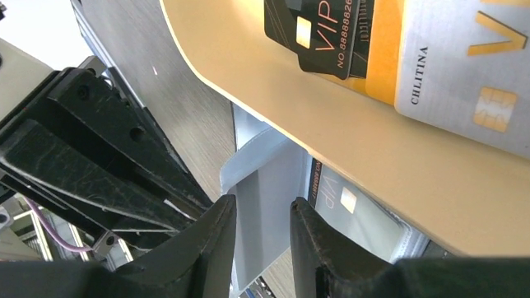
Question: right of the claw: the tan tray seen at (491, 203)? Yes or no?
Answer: Yes.

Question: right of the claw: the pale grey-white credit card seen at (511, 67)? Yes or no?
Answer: Yes.

